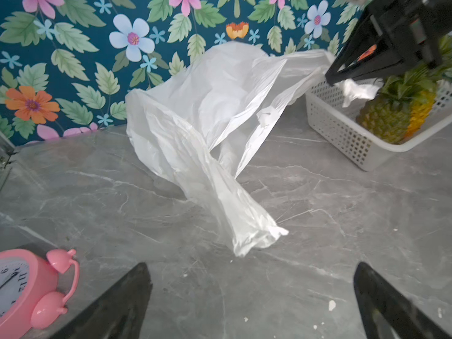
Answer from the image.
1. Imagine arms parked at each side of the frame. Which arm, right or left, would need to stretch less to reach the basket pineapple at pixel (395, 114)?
right
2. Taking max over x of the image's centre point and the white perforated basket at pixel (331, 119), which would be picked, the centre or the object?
the object
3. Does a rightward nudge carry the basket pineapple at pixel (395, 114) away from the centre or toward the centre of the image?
away from the centre
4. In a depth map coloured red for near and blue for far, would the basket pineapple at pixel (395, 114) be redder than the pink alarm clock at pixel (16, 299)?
no
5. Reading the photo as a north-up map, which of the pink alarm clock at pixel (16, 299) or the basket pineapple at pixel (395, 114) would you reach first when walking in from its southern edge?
the pink alarm clock
